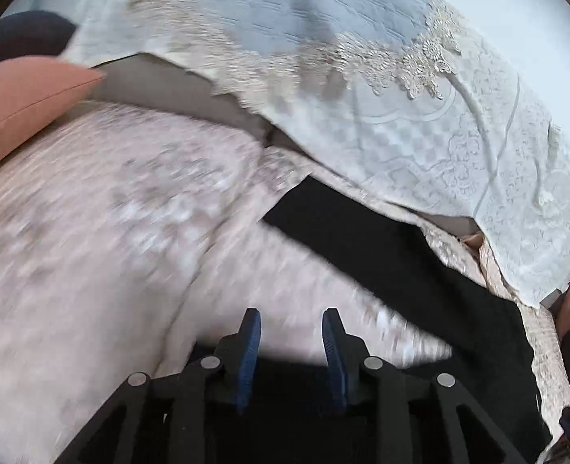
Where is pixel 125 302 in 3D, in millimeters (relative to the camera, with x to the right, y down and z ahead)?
(-126, 53, 160)

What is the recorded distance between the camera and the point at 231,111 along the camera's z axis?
42.2cm

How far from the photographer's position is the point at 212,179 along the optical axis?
324 millimetres

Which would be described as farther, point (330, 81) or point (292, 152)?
point (292, 152)

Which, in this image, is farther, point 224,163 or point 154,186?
point 224,163

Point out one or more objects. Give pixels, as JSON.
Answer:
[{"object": "salmon cushion", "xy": [20, 102]}, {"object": "white lace-edged cloth", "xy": [434, 107]}]

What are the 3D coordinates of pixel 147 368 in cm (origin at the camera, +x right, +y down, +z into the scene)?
(-10.2, 9.7, 14.0)

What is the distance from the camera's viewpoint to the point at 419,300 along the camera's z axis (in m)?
0.263

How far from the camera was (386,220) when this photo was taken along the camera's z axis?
0.375 metres

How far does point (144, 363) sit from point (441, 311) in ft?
1.083

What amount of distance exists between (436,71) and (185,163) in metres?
0.497

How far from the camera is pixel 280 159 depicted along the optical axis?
1.435ft

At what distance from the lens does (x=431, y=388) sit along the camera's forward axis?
0.196ft

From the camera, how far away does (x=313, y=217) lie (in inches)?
12.78

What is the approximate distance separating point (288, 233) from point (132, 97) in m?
0.442

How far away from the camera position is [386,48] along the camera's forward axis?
34.3cm

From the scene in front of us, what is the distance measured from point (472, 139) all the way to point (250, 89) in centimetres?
46.9

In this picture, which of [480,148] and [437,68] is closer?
[437,68]
